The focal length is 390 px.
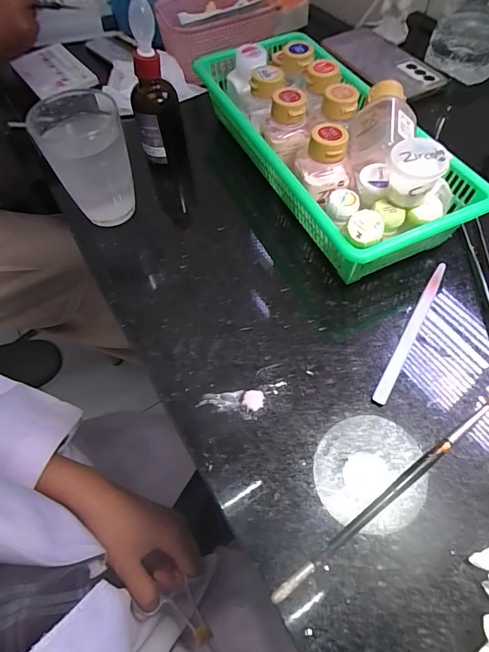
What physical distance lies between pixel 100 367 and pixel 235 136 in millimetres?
896

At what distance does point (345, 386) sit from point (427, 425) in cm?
5.7

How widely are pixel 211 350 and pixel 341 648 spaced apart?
18.8 centimetres

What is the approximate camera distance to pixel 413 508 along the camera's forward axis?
23.5 cm

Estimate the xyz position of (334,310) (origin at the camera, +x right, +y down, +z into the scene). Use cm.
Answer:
(7.0, -1.2, 30.7)

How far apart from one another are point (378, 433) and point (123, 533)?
0.806 ft

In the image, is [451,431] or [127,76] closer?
[451,431]

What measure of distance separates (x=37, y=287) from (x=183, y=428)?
46.9 cm

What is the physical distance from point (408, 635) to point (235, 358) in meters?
0.185

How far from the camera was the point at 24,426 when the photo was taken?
356 mm

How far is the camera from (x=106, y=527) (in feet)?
1.147

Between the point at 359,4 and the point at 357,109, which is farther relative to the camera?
the point at 359,4

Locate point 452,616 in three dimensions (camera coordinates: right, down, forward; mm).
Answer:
(109, 152, 207)

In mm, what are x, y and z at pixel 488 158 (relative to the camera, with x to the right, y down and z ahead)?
(307, -210, 496)

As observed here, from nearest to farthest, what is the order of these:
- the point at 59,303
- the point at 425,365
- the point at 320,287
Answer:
the point at 425,365 → the point at 320,287 → the point at 59,303

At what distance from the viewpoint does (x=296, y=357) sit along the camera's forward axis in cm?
28.9

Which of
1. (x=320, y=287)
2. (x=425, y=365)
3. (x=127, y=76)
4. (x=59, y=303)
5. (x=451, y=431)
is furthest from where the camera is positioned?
(x=59, y=303)

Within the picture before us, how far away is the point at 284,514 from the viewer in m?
0.236

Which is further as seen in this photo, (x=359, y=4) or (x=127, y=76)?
(x=359, y=4)

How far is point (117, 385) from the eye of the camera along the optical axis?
111.3 centimetres

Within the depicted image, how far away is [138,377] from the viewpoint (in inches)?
44.31

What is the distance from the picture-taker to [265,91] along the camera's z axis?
1.140ft

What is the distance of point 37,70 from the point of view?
640mm
